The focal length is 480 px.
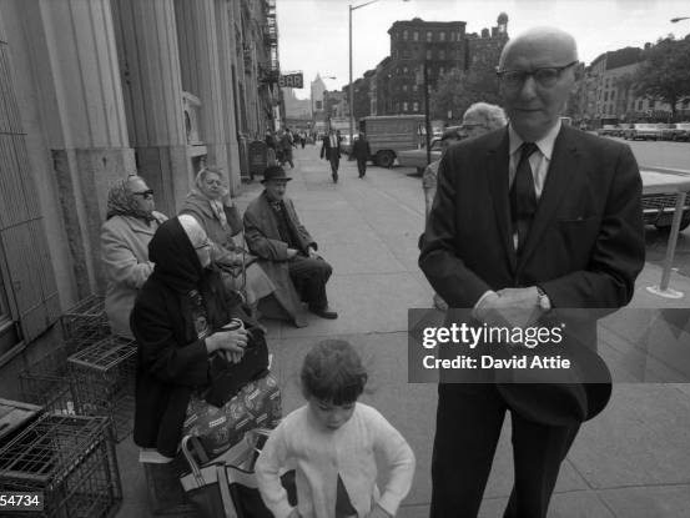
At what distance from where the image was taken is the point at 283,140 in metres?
23.6

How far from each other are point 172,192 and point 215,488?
5577 millimetres

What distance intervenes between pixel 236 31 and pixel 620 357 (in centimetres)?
1691

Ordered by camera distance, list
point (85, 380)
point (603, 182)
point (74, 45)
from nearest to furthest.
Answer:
point (603, 182)
point (85, 380)
point (74, 45)

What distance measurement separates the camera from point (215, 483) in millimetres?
2048

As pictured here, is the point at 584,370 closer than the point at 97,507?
Yes

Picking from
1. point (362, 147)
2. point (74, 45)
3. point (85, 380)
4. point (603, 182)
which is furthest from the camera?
point (362, 147)

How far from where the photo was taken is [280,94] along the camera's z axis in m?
61.1

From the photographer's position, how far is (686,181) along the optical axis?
7.81 metres

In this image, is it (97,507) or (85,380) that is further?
(85,380)

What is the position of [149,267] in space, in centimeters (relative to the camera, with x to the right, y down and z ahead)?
(-140, 6, 344)

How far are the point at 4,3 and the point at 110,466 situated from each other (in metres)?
3.43

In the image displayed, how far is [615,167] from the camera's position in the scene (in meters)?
1.56

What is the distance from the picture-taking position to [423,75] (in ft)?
37.6

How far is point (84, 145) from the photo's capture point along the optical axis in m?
4.20

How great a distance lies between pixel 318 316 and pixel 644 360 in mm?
2941

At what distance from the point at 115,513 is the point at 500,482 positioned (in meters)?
2.06

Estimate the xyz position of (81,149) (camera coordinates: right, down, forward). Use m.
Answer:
(-2.30, -0.96, 4.19)

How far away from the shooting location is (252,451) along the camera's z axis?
221 centimetres

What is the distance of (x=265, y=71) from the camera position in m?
35.0

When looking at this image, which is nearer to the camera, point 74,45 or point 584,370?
point 584,370

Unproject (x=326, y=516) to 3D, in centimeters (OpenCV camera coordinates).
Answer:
(-7, 93, 175)

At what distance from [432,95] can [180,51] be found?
74981mm
